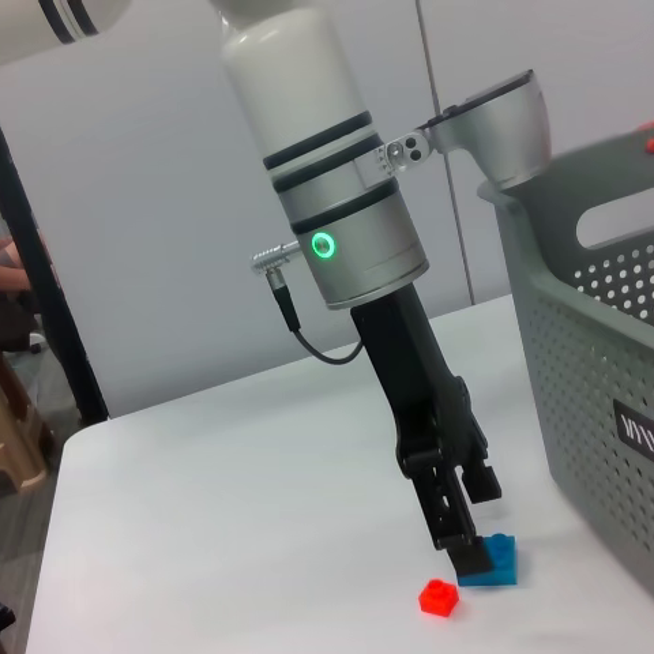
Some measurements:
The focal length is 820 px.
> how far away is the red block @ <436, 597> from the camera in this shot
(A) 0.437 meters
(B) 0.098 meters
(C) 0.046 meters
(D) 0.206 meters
(A) 0.437 meters
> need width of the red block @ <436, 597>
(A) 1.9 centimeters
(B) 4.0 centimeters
(A) 1.9 centimeters
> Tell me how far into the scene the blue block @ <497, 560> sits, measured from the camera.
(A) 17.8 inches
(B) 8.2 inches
(A) 17.8 inches
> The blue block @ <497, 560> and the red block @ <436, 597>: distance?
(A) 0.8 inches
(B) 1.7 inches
(B) 1.7 inches
